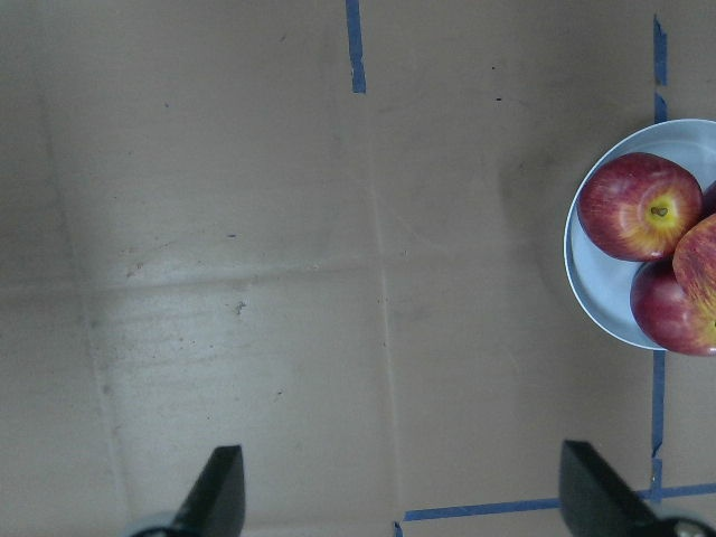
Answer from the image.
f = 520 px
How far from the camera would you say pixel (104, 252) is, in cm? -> Roughly 42.6cm from the viewpoint.
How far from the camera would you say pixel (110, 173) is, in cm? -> Roughly 41.6cm from the viewpoint.
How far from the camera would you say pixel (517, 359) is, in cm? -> Roughly 44.2cm from the viewpoint.
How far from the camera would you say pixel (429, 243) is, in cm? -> Roughly 42.6cm from the viewpoint.
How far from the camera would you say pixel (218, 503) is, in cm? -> Roughly 12.2cm from the viewpoint.
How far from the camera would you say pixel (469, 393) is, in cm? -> Roughly 44.7cm from the viewpoint.
